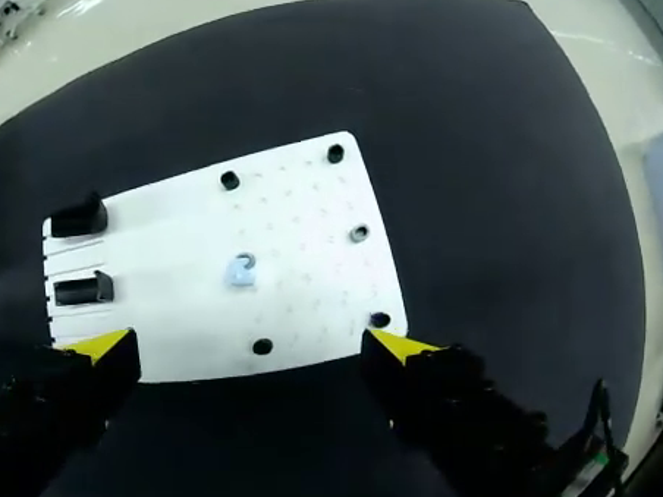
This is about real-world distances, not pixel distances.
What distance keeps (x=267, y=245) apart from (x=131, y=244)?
11.0 cm

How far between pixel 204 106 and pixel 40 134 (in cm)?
22.1

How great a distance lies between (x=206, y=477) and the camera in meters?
0.184

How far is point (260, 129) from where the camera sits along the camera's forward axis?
0.230 meters

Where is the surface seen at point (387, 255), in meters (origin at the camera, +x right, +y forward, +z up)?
(0.040, 0.217, -0.005)

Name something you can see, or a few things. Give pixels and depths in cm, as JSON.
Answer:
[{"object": "white board", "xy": [292, 208], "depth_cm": 21.8}, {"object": "small pale blue earbud", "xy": [241, 271], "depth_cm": 18.4}]

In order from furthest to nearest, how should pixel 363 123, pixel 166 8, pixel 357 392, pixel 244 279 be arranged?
pixel 166 8 → pixel 363 123 → pixel 357 392 → pixel 244 279

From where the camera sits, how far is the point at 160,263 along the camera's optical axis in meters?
0.205

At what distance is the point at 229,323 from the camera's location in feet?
0.665

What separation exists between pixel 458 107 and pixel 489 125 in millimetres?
34

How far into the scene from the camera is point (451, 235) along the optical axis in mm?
226

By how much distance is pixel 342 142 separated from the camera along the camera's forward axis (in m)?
0.228

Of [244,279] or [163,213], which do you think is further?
[163,213]

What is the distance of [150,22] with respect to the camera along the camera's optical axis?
3.735ft

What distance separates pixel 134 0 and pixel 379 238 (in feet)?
7.158

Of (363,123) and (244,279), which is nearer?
(244,279)

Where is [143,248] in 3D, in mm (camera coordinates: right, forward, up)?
(-142, 206, -2)

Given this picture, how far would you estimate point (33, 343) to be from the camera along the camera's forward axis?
18.5 cm
